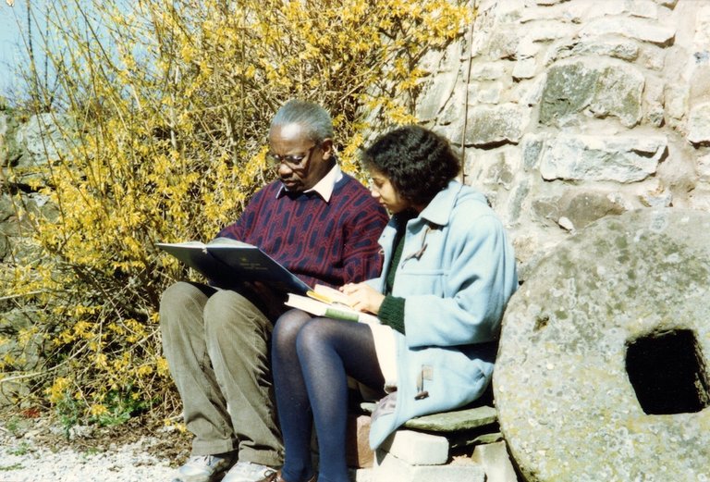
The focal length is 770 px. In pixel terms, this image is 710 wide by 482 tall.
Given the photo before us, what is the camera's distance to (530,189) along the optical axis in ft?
9.98

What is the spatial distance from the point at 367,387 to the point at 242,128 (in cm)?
192

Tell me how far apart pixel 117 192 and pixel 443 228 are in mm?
1950

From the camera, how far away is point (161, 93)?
416 centimetres

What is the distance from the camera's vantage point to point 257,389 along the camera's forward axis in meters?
2.77

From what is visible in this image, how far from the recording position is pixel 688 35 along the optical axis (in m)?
2.89

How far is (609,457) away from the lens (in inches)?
84.1

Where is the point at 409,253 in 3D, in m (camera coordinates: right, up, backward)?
(0.19, -0.04, -2.73)

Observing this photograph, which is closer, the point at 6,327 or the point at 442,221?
the point at 442,221

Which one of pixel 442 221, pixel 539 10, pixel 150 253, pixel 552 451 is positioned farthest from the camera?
pixel 150 253

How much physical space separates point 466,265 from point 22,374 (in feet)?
9.30

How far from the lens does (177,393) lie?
4012mm

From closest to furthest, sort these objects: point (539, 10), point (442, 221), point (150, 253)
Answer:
point (442, 221)
point (539, 10)
point (150, 253)

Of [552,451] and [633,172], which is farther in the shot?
[633,172]

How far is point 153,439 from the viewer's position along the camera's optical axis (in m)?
3.71

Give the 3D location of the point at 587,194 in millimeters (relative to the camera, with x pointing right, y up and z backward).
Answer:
(862, 171, -2838)

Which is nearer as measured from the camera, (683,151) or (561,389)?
(561,389)

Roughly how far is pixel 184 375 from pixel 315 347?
634 millimetres

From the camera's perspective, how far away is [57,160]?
427cm

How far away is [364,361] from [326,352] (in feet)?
0.52

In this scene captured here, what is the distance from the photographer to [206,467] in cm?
283

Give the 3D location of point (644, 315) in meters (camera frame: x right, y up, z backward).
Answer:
(0.86, -0.22, -2.27)

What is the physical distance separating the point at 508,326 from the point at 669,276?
499 millimetres
